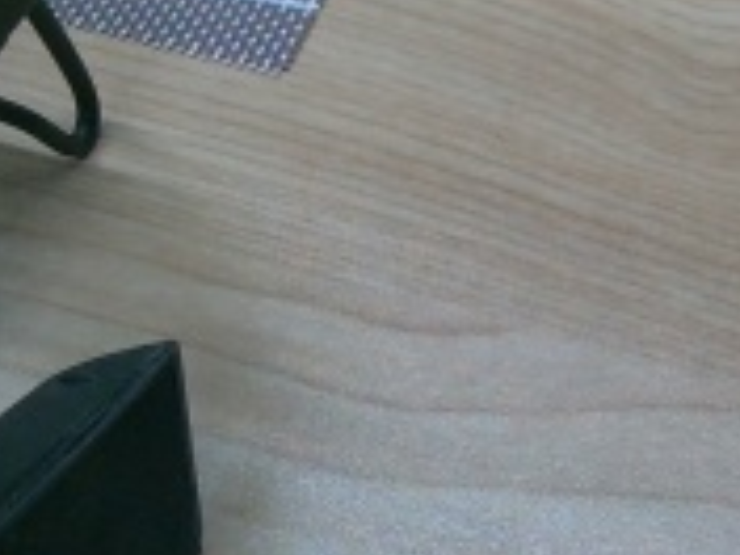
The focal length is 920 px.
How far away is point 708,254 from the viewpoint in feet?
0.363

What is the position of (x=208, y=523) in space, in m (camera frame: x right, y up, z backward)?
(-0.017, -0.027, -0.104)

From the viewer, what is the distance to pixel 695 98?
123 millimetres

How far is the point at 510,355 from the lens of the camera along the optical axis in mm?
108

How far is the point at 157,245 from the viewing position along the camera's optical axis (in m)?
0.123

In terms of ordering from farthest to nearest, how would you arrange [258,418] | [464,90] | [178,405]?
[464,90]
[258,418]
[178,405]

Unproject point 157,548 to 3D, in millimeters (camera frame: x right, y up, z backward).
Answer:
(-18, -23, -81)

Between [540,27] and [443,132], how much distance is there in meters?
0.024

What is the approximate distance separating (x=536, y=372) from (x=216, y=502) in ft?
0.128

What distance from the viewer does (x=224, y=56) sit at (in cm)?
13.8

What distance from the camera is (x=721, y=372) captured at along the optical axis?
0.337ft

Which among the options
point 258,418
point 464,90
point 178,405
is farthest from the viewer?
point 464,90

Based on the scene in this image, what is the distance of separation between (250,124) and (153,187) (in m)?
0.016

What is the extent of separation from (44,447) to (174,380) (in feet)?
0.053

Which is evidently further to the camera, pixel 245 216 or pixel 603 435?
pixel 245 216

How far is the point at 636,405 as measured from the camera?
0.335 feet

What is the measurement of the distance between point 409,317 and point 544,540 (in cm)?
3.2

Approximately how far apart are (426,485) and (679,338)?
35 millimetres

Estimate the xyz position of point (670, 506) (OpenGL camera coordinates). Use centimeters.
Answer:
(3.3, -2.5, -9.6)

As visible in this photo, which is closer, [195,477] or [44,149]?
[195,477]

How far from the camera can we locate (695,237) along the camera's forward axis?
112 millimetres

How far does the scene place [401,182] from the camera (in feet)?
0.402

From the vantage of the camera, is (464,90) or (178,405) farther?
(464,90)
